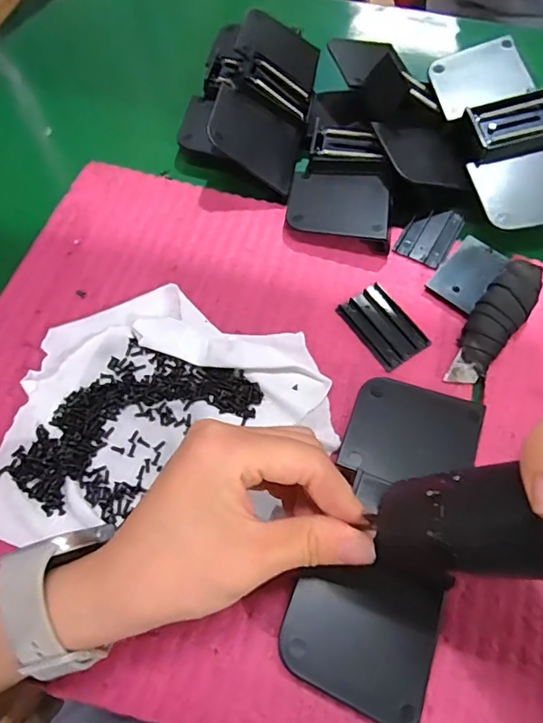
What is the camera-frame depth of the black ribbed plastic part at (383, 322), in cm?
33.0
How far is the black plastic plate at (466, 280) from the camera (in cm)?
34.3
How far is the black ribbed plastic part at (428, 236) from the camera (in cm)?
35.9
